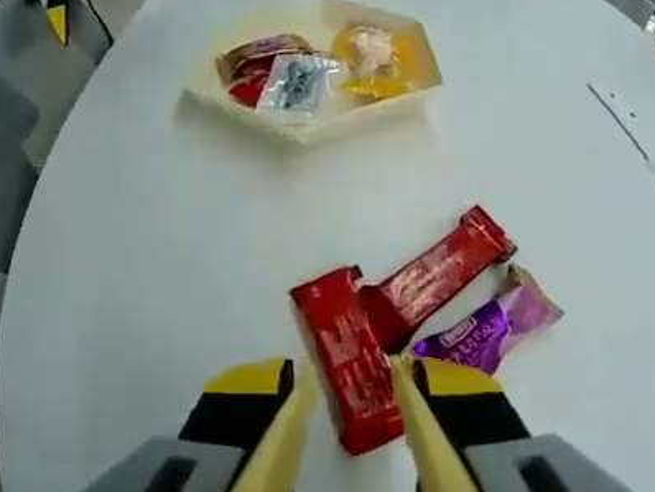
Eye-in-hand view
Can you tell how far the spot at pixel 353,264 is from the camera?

185 millimeters.

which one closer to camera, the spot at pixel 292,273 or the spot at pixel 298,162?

The spot at pixel 292,273.

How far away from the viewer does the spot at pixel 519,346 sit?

159 millimeters.

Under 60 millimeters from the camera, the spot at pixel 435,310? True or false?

False.

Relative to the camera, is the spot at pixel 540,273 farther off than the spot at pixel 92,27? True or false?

False.

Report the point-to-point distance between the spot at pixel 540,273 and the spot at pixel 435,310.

77 millimeters.

